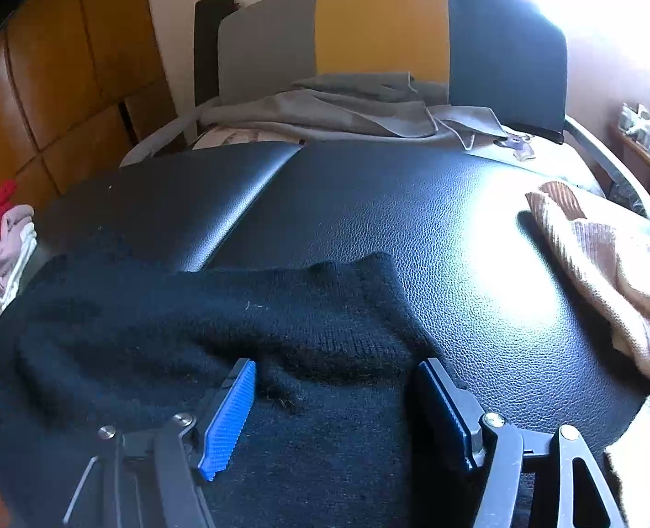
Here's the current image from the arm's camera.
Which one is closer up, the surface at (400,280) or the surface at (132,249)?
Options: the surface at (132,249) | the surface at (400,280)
the surface at (400,280)
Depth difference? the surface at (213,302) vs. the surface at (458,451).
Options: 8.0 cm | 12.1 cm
8.0 cm
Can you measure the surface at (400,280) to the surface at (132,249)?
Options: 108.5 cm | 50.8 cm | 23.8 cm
23.8 cm
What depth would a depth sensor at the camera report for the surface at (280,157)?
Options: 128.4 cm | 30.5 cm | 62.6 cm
30.5 cm
